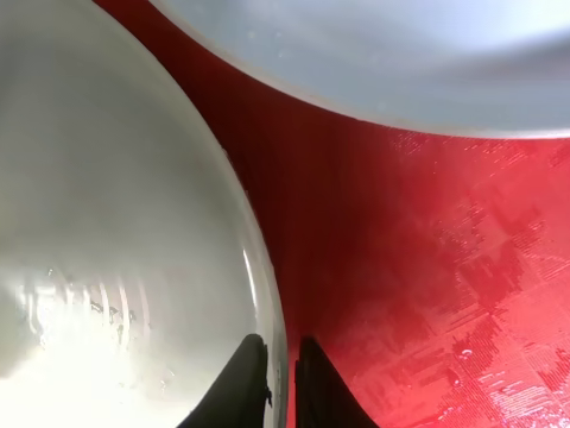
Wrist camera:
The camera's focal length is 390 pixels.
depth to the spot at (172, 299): 4 in.
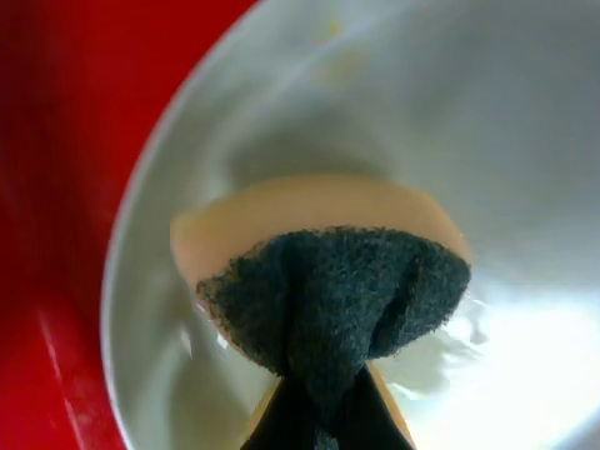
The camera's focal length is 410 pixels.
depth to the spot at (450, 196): 4 in.
